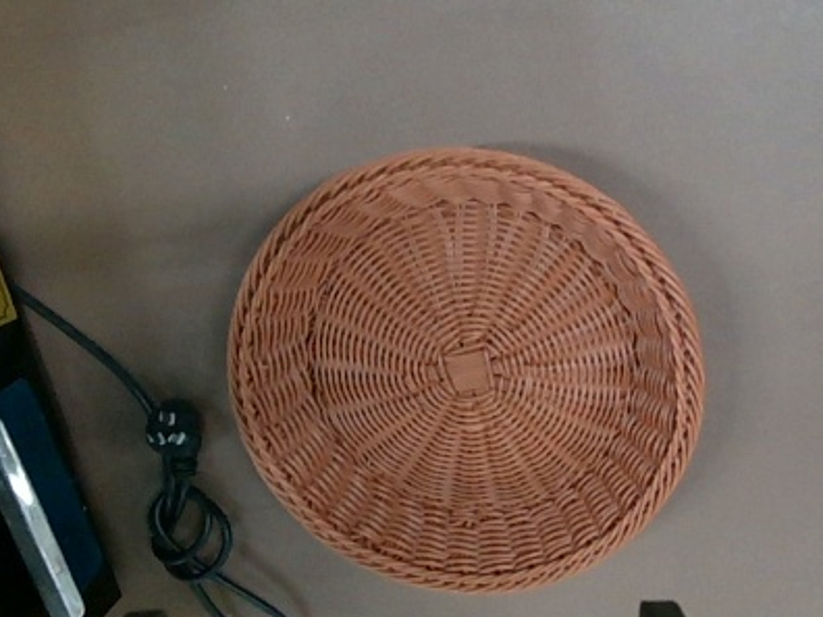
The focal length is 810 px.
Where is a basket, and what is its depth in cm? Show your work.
Position in the image: (466, 368)
Edge pixels: (229, 369), (703, 369)
Apparent size = 703 − 229 = 474 px
Real size ≈ 29.1 cm
Distance = focal length × real size / apparent size = 810 × 29.1 / 474 = 49.7 cm
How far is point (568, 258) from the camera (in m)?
0.503
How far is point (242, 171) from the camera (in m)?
0.515
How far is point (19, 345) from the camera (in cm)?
54.6
